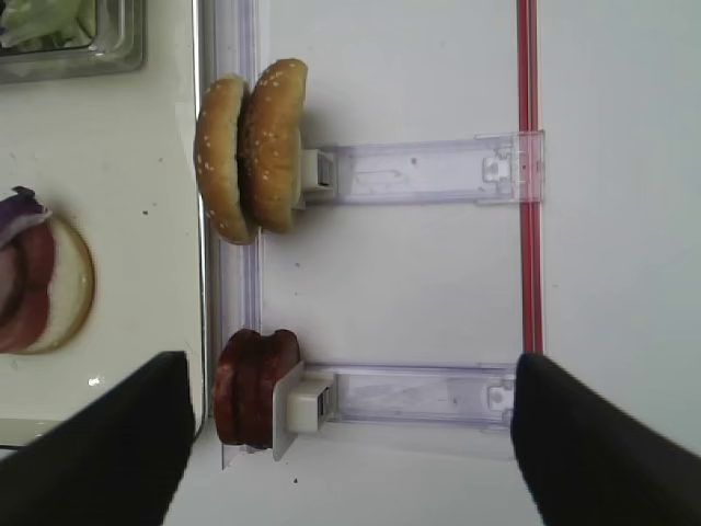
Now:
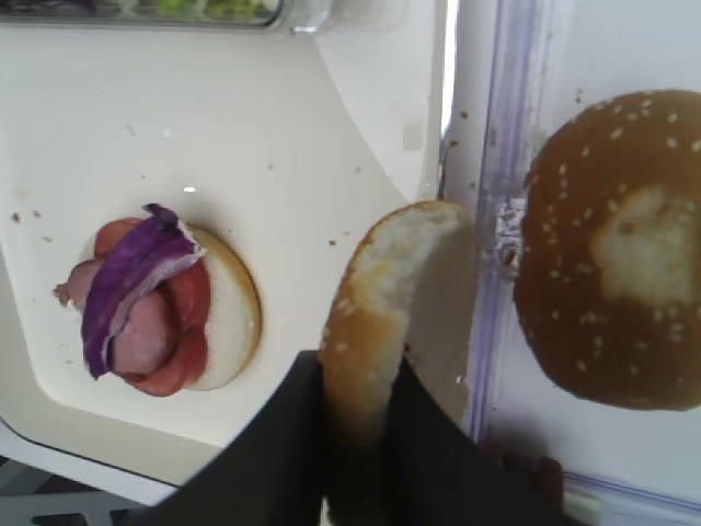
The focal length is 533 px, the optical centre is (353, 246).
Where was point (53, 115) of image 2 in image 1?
out of view
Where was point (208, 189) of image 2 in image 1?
[62, 186]
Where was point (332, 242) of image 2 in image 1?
[145, 212]
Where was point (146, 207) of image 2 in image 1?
[14, 189]
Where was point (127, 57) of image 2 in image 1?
[17, 109]
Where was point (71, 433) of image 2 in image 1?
out of view
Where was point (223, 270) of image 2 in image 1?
[66, 237]
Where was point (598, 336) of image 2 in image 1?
[250, 165]
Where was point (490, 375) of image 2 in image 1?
[256, 294]
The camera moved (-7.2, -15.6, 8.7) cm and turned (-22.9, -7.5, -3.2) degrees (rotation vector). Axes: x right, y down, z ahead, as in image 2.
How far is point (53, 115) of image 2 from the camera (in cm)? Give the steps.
Same point in image 1: out of view, so can't triangulate
Depth ~ 24.9 cm
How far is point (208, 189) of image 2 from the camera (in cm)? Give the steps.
Same point in image 1: (62, 186)
Lens distortion: small
Without the rotation = (62, 186) rotated by (22.9, 7.5, 3.2) degrees = (125, -58)
Shift in y = -58 - 189 = -247 px
Pixels from centre = -58 - 246 = -304 px
Depth = (focal length * move down - pixels from centre * move ahead) / shift = (533 * (-15.6) - (-304) * 8.7) / (-247) = (-8314.8 - (-2644.8)) / (-247) = -5670 / (-247) = 23.0 cm
